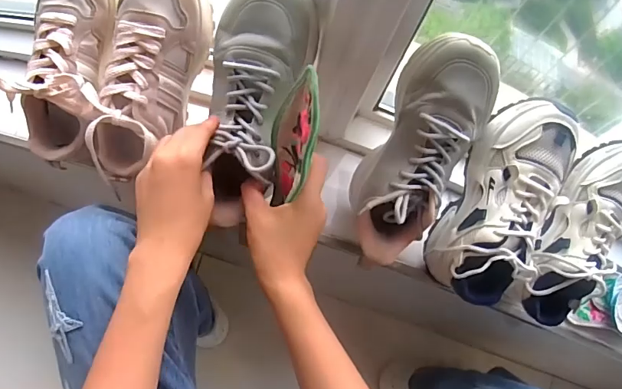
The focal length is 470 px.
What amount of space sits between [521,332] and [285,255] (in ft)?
2.105

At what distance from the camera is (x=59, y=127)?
1.536ft

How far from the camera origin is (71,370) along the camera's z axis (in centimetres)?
35.4

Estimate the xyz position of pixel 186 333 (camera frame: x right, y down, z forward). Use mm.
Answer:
(-126, 142, 455)

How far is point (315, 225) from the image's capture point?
40.2 cm

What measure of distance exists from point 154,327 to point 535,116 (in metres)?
0.389

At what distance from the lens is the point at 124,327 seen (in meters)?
0.311

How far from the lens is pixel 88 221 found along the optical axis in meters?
0.381

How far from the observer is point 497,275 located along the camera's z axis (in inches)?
17.06

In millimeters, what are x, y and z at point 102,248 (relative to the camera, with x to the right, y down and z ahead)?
(-177, 43, 372)

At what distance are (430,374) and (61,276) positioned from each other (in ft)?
1.862

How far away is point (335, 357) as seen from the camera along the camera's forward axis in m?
0.367

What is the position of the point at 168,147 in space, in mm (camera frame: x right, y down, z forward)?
(-111, -39, 360)

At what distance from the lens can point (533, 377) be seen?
84.7 cm

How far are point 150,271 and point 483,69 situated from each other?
12.63 inches

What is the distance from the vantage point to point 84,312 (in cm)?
35.5
